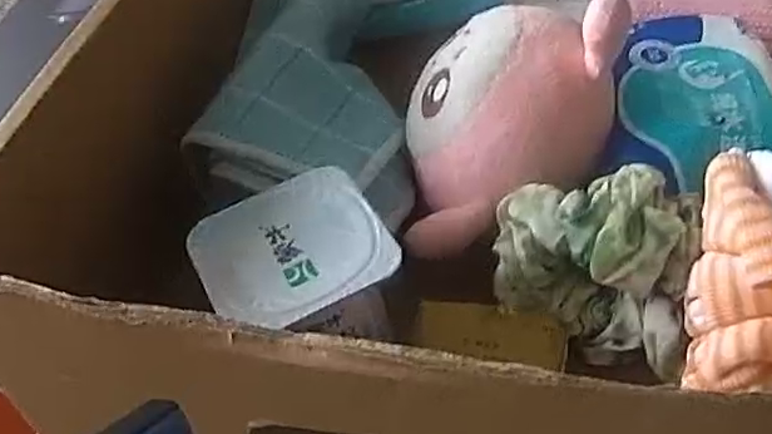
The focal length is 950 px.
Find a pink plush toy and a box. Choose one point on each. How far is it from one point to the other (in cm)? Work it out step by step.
Pink plush toy: at (516, 102), depth ≈ 35.8 cm
Box: at (57, 248), depth ≈ 30.8 cm
Gap in the image plane ≈ 17.2 cm
Depth gap = 35.8 - 30.8 = 5.0 cm
Distance = sqrt(gap in the image plane^2 + depth gap^2) = sqrt(17.2^2 + 5.0^2) = 17.9 cm
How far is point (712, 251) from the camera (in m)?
0.31
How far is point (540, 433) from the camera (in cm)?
24.2
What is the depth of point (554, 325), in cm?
33.5
